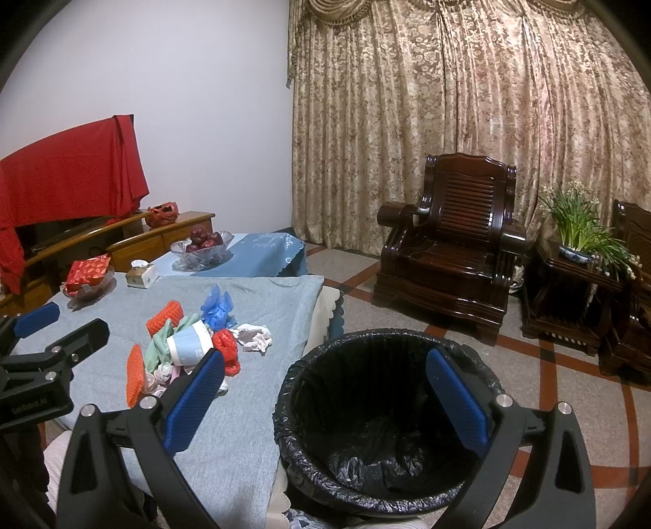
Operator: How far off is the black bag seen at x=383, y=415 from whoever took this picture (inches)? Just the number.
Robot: 18.6
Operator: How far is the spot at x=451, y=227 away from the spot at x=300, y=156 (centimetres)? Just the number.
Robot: 179.8
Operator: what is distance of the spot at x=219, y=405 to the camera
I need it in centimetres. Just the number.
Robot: 32.5
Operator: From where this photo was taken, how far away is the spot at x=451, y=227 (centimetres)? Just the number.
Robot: 159.3
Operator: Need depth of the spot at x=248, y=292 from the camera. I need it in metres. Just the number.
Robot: 0.649
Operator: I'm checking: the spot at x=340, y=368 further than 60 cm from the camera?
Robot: No
